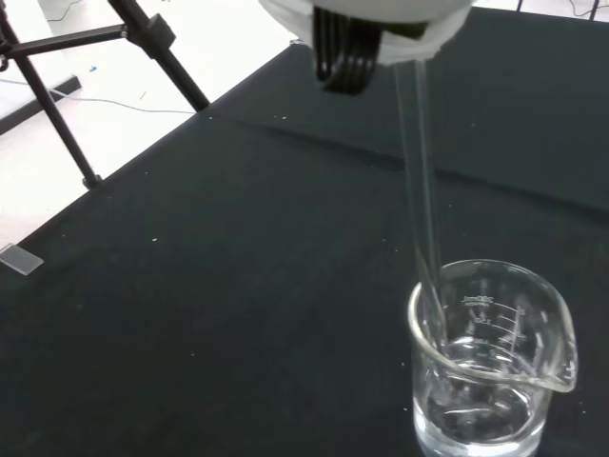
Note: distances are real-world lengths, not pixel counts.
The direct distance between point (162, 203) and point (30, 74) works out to 71.3 centimetres.
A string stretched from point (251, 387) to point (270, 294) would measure 7.6 centimetres.
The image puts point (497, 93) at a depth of 58.2 centimetres.
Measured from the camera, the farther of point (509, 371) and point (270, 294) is point (270, 294).
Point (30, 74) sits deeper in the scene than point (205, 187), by 54.0 centimetres.
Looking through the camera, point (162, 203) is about 51.3 centimetres away.
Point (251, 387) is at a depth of 35.9 centimetres.
